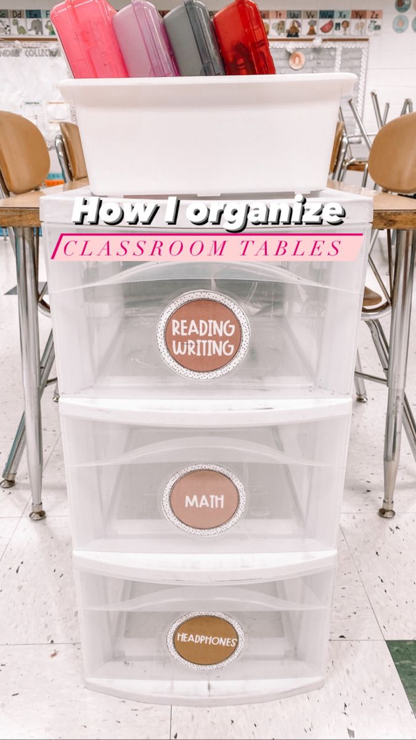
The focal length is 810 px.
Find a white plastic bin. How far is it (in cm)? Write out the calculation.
Position in the image: (208, 132)
Edge pixels: (81, 137), (334, 128)
Apparent size = √((334 - 81)² + (137 - 128)²) = 253 px
Actual size ≈ 27.8 cm
Distance = focal length · actual size / apparent size = 810 · 27.8 / 253 = 89.0 cm
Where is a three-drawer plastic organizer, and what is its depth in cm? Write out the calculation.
Position in the image: (203, 459)
Edge pixels: (203, 229), (203, 703)
Apparent size = 703 - 229 = 474 px
Actual size ≈ 59.2 cm
Distance = focal length · actual size / apparent size = 810 · 59.2 / 474 = 101.2 cm
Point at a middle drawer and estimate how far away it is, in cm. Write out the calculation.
Position in the image: (204, 476)
Edge pixels: (66, 476), (342, 473)
Apparent size = √((342 - 66)² + (476 - 473)²) = 276 px
Actual size ≈ 34.7 cm
Distance = focal length · actual size / apparent size = 810 · 34.7 / 276 = 101.8 cm
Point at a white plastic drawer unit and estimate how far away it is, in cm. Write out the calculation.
Position in the image: (203, 321)
Edge pixels: (52, 319), (357, 323)
Apparent size = √((357 - 52)² + (323 - 319)²) = 305 px
Actual size ≈ 36.4 cm
Distance = focal length · actual size / apparent size = 810 · 36.4 / 305 = 96.7 cm
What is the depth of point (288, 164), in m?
0.903
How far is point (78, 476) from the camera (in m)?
1.004
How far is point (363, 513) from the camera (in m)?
1.503
